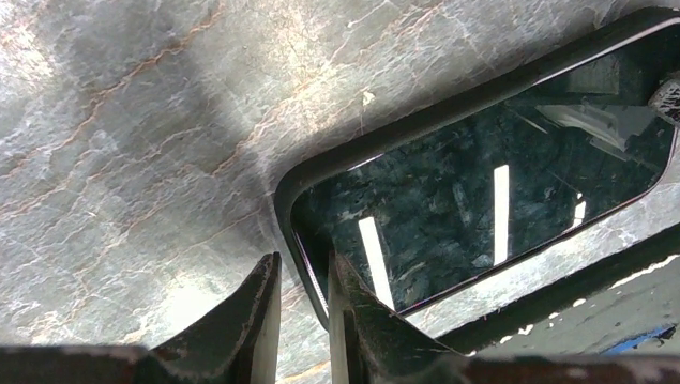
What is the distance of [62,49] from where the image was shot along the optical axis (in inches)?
4.04

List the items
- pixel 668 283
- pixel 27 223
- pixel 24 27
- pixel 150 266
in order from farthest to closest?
pixel 668 283 > pixel 150 266 > pixel 27 223 > pixel 24 27

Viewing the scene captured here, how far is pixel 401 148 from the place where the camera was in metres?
0.141

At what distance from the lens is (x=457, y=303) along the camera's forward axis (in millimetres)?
206

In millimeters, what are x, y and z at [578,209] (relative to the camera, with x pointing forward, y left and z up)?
(187, -94, -7)

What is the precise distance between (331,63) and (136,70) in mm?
51

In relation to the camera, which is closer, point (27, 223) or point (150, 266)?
point (27, 223)

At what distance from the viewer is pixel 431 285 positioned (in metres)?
0.176

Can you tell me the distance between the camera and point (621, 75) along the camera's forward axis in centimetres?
16.1

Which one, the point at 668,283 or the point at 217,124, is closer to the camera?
the point at 217,124

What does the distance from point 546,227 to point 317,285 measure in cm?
9.5

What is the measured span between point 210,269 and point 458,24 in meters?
0.107

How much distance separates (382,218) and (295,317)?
54mm

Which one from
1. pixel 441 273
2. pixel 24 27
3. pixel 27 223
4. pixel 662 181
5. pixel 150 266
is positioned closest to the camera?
pixel 24 27

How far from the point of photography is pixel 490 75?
0.152m

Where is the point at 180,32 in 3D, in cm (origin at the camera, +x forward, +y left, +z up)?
(11.1, 3.9, 3.9)

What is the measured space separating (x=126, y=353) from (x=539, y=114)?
15.2 centimetres

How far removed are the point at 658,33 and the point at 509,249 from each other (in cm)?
8.7

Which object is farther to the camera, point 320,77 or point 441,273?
point 441,273

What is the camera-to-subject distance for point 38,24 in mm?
99

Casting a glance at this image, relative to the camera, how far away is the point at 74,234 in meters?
0.124

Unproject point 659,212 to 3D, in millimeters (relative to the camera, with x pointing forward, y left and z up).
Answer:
(229, -152, -10)

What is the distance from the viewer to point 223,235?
0.470ft
